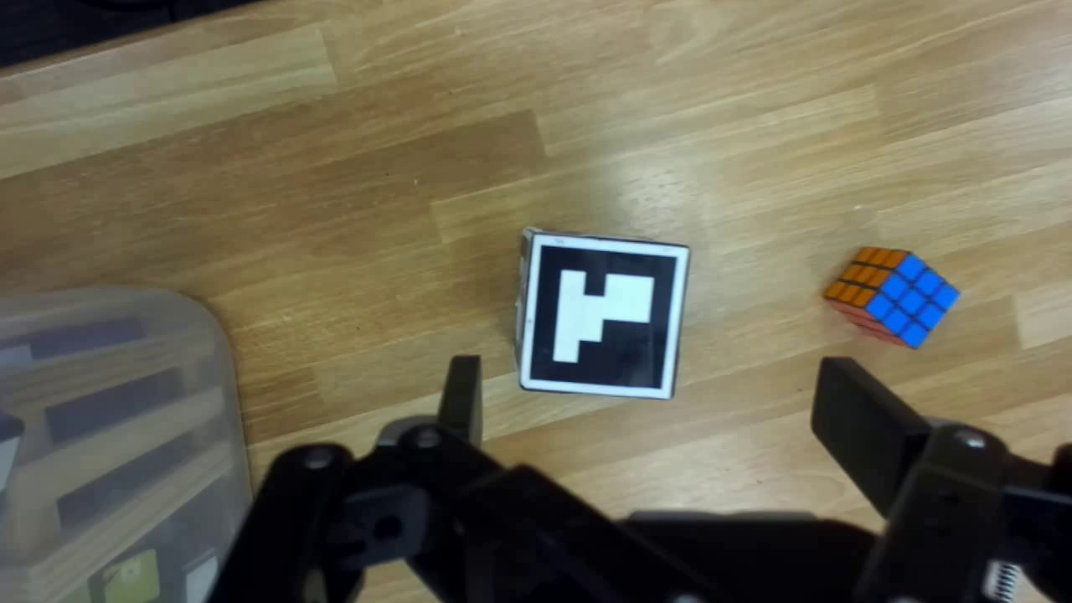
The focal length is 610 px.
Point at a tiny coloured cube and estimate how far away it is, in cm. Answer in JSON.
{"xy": [888, 294], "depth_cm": 24.6}
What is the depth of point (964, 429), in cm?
11.8
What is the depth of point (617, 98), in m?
0.257
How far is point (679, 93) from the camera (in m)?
0.259
